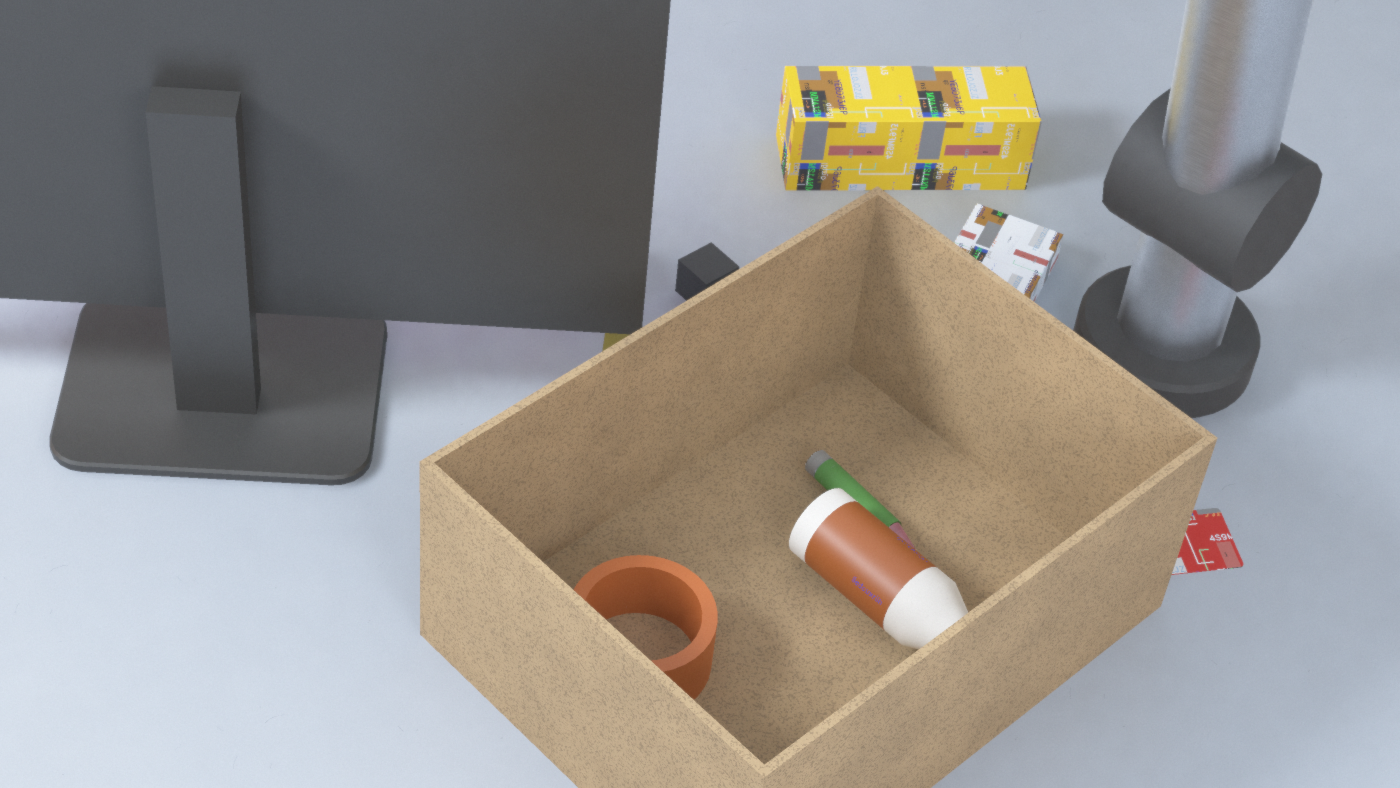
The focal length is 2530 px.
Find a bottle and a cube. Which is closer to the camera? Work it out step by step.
Bottle: at (876, 569), depth ≈ 165.0 cm
Cube: at (702, 270), depth ≈ 186.0 cm
Compare the depths: 165.0 < 186.0
Answer: bottle
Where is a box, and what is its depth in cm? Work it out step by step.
Location: (907, 127)
Endpoints: (777, 128), (1039, 128)
Size in pixels = 1039 − 777 = 262 px
Physical size ≈ 20.2 cm
Distance from the camera = focal length × physical size / size in pixels = 2530 × 20.2 / 262 = 195.1 cm
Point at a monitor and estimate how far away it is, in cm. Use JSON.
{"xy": [311, 205], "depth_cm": 165.1}
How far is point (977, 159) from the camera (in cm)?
196.9
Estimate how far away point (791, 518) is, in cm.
174.0
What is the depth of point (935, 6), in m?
2.15
